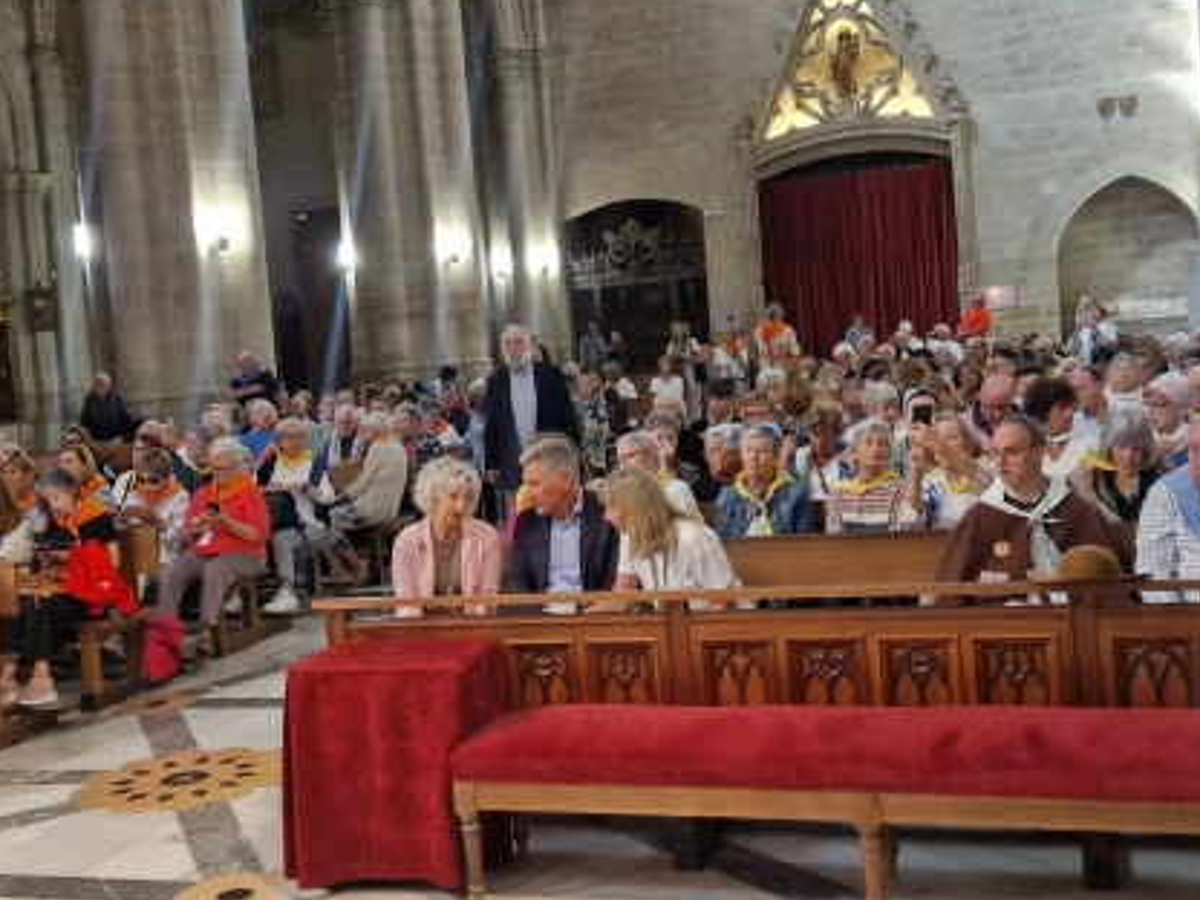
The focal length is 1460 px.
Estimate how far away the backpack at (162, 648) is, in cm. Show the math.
Edge pixels: (164, 613), (159, 683)
Real size ≈ 36.0 cm
Apparent size = sqrt((164 - 159)^2 + (683 - 613)^2) = 70 px
Depth = focal length * real size / apparent size = 1460 * 36.0 / 70 = 750.9 cm
